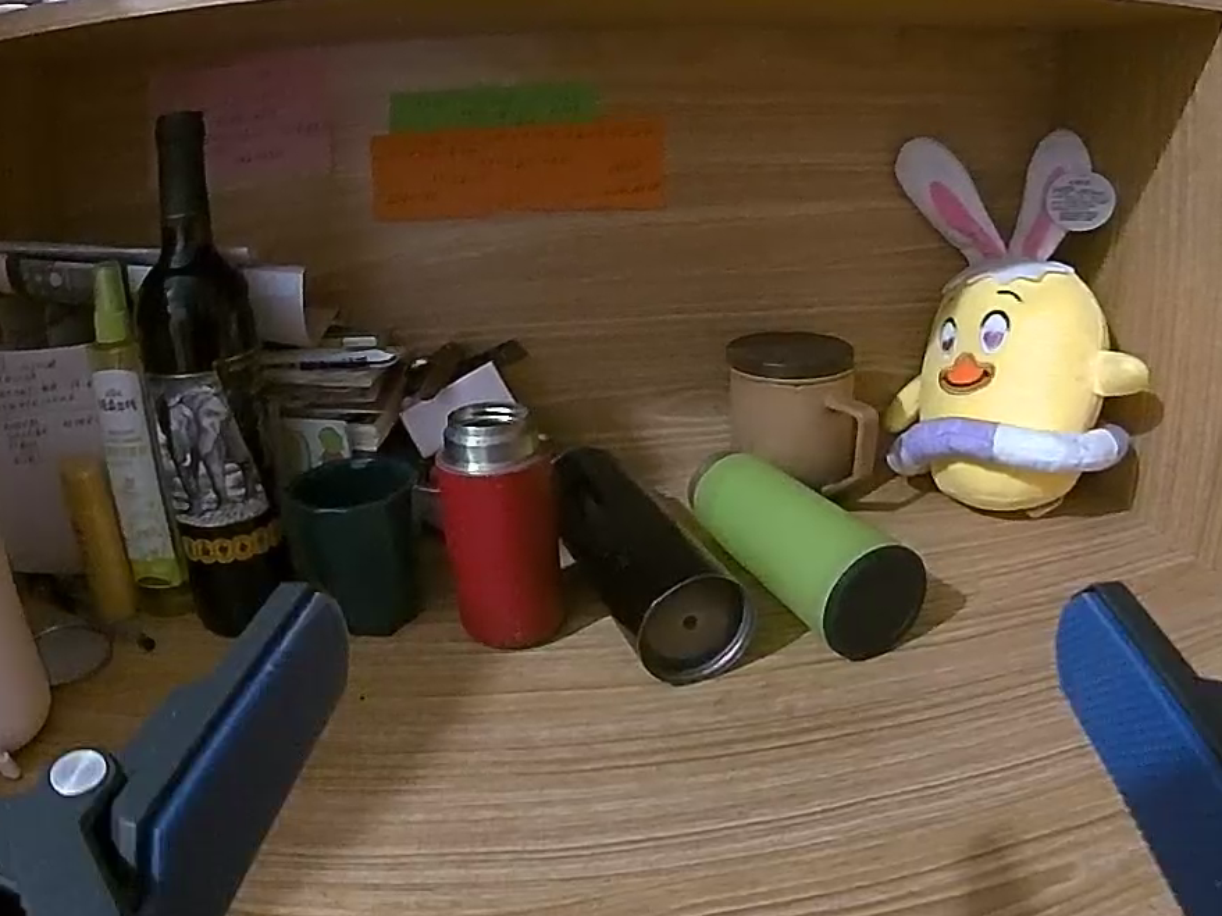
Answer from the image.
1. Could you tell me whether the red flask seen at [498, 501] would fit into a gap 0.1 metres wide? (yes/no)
Yes.
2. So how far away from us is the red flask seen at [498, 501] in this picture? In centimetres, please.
Approximately 41.9 centimetres.
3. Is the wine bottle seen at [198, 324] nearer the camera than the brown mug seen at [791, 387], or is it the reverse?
The wine bottle.
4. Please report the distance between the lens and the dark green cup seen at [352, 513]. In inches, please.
Approximately 16.3 inches.
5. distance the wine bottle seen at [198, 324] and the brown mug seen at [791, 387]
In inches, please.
Approximately 14.6 inches.
